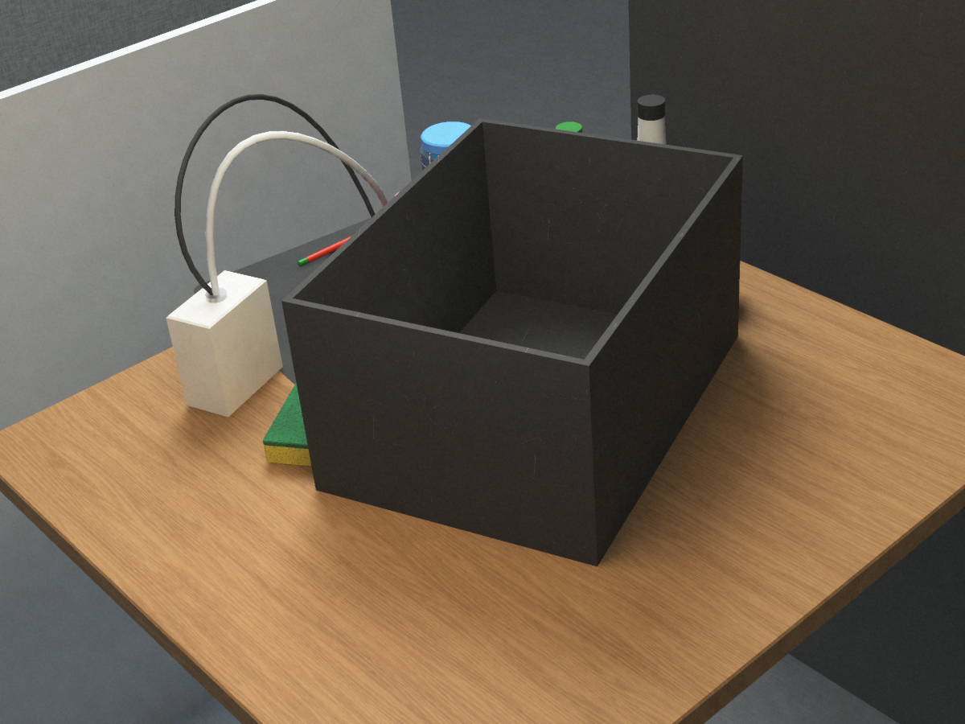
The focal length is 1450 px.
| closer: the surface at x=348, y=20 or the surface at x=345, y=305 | The surface at x=345, y=305. |
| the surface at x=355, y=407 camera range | 1.34m. |
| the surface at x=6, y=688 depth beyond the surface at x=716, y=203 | 0.64m. |
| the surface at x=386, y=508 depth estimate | 1.40m. |
